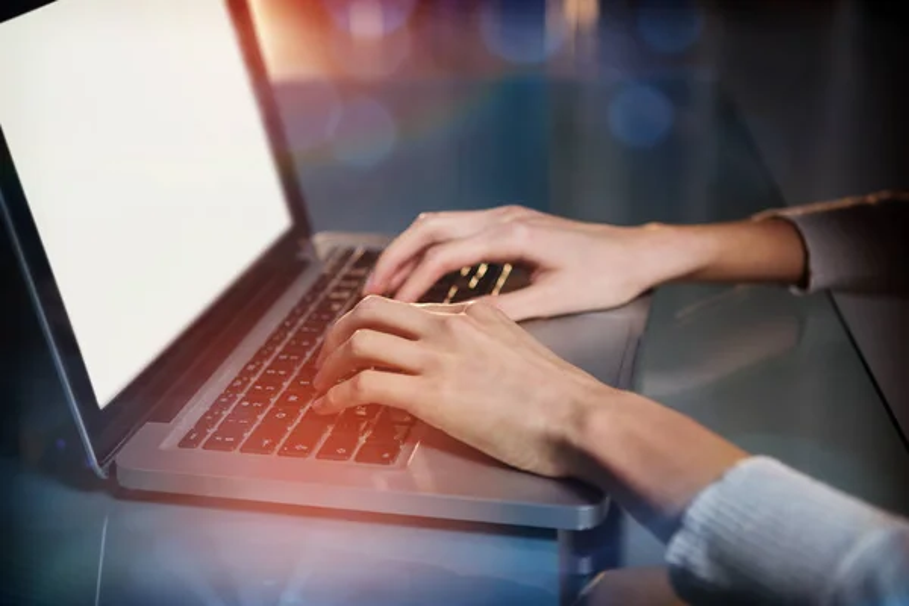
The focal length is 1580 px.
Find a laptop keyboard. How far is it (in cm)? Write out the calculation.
Pixel: (293, 370)
Edge pixels: (205, 449), (493, 264)
Apparent size = √((493 − 205)² + (449 − 264)²) = 342 px
Real size ≈ 20.0 cm
Distance from the camera = focal length × real size / apparent size = 1580 × 20.0 / 342 = 92.4 cm
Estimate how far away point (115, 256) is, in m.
0.94
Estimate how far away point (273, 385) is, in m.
0.94
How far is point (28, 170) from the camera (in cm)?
86.8
